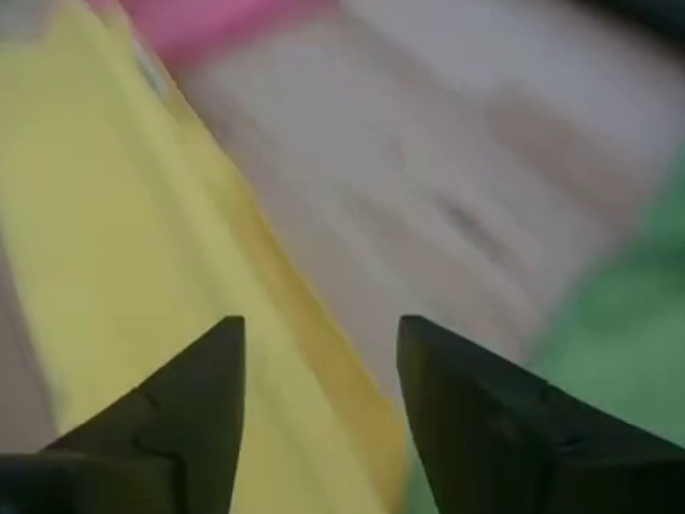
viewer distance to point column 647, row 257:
22.0 centimeters
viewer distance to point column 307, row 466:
18.5 centimeters
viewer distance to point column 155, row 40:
30.2 centimeters
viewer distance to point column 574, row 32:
30.7 centimeters
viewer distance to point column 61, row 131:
26.2 centimeters
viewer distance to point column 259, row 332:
20.9 centimeters
